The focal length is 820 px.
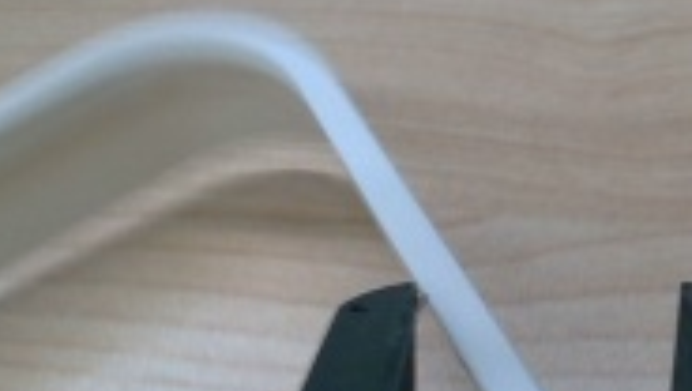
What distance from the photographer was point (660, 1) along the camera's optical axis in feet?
0.584

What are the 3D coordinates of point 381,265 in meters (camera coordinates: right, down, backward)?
(0.007, 0.014, -0.159)

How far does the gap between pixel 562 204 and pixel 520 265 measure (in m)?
0.015

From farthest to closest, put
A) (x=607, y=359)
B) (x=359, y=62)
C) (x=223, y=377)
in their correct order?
(x=359, y=62), (x=223, y=377), (x=607, y=359)

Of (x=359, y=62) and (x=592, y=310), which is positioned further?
(x=359, y=62)

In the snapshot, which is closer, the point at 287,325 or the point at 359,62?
the point at 287,325

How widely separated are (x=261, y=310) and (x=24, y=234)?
0.058 metres

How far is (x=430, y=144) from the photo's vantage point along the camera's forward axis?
0.567ft

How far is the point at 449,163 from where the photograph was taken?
6.64 inches

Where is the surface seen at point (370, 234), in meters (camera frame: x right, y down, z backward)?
(0.005, 0.008, -0.164)

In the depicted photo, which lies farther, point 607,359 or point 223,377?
point 223,377

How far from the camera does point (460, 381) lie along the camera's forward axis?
0.138 metres

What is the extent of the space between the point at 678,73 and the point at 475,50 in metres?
0.045

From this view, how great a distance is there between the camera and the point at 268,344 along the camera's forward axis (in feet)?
0.512

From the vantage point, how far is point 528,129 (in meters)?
0.168

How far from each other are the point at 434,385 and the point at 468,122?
6.2 centimetres

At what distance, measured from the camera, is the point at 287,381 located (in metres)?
0.150

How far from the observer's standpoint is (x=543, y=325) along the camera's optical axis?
0.460ft

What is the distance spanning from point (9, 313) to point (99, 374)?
29 mm

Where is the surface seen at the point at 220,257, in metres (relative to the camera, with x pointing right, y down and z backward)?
(-0.025, 0.013, -0.172)

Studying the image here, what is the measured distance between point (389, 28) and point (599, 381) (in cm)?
10.2

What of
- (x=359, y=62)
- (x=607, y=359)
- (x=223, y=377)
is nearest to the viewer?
(x=607, y=359)

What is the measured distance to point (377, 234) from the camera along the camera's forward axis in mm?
164
